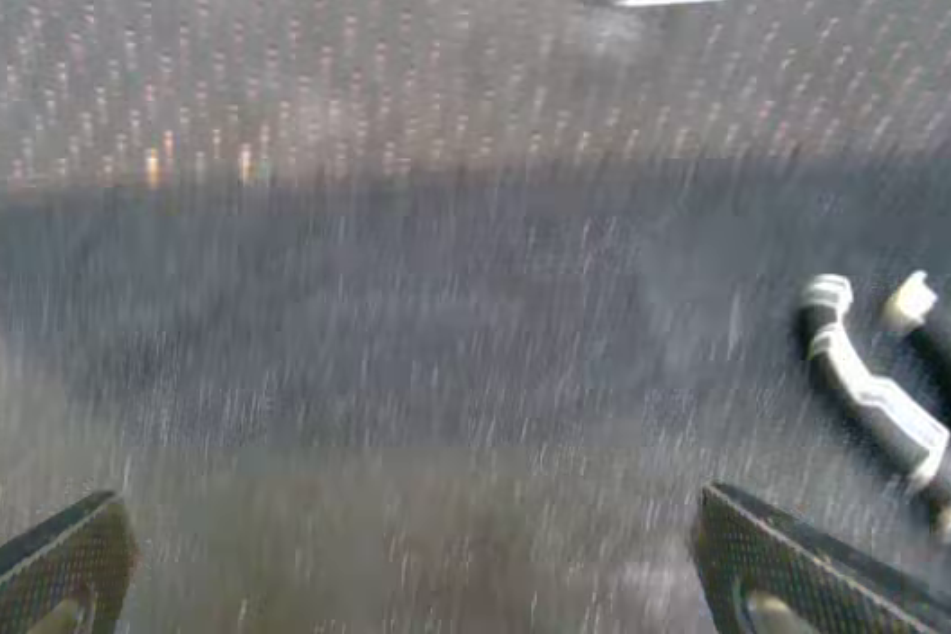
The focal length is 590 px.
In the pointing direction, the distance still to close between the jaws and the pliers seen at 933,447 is 104 millimetres.
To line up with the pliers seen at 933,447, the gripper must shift right.
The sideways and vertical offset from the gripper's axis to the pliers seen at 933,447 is 184 millimetres right and 60 millimetres down.
